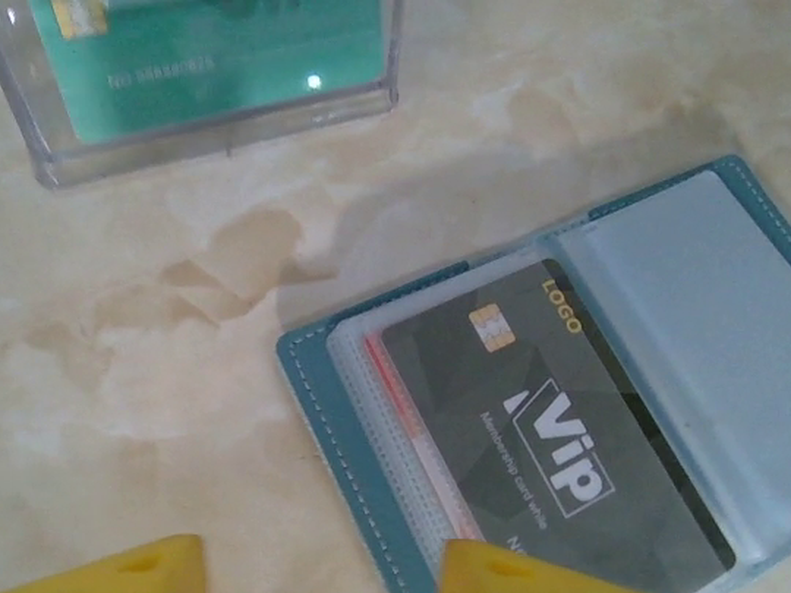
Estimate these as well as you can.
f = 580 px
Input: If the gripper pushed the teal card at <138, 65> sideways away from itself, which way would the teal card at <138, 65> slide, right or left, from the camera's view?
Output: left
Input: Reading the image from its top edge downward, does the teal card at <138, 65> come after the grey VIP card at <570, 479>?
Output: no
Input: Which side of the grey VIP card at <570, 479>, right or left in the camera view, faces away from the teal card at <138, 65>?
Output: right
